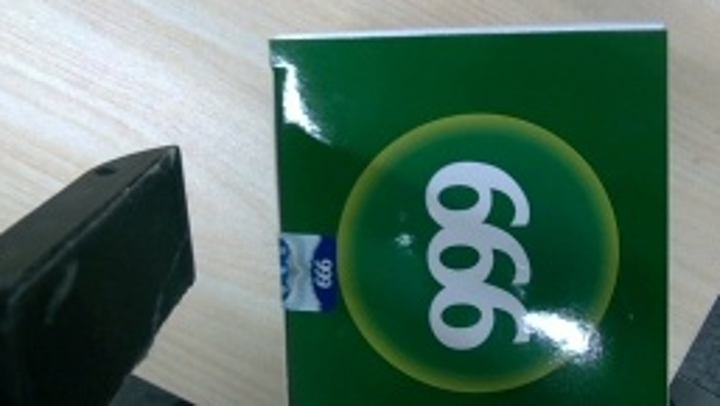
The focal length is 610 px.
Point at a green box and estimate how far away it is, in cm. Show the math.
Location: (472, 141)
Edges: (282, 249), (666, 241)
Size in the image = √((666 - 282)² + (249 - 241)²) = 384 px
Physical size ≈ 7.3 cm
Depth = focal length × physical size / size in the image = 610 × 7.3 / 384 = 11.6 cm
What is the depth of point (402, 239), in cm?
11.5
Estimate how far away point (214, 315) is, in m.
0.194
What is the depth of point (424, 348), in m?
0.116
